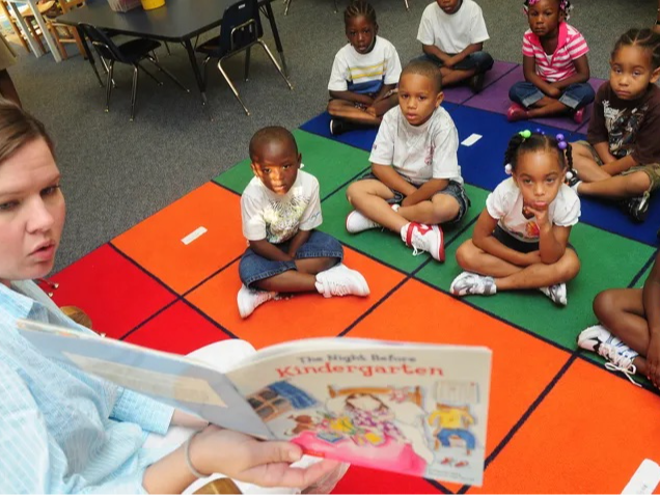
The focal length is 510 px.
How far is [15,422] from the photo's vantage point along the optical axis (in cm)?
70

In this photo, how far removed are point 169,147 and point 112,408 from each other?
2.70 meters

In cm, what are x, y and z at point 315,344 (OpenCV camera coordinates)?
(-2, 11, 59)

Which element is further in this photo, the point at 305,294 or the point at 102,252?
the point at 102,252

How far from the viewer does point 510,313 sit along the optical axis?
1893 millimetres

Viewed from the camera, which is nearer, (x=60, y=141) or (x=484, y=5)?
(x=60, y=141)

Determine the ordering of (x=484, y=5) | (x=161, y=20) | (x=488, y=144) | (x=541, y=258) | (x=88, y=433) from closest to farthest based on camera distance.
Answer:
(x=88, y=433)
(x=541, y=258)
(x=488, y=144)
(x=161, y=20)
(x=484, y=5)

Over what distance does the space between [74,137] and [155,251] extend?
1897 millimetres

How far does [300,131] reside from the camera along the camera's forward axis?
3.33 metres

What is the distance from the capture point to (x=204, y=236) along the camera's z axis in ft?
8.35

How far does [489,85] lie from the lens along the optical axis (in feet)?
11.3

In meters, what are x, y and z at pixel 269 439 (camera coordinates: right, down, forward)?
(-0.10, 0.31, 0.83)

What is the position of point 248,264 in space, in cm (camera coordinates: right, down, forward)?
(-34, 7, 212)

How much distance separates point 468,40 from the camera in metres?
3.43

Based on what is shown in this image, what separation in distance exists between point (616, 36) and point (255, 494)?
4.04 meters

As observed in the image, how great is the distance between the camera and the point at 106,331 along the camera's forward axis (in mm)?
2107

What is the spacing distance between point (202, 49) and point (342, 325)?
2.72m

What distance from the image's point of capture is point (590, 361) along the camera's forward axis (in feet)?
5.50

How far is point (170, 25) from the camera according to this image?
11.4ft

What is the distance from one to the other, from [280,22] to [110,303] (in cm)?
400

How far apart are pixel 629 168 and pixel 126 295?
2324 millimetres

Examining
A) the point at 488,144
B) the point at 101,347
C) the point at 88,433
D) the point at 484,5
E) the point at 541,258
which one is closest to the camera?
the point at 101,347

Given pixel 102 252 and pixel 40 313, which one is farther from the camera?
pixel 102 252
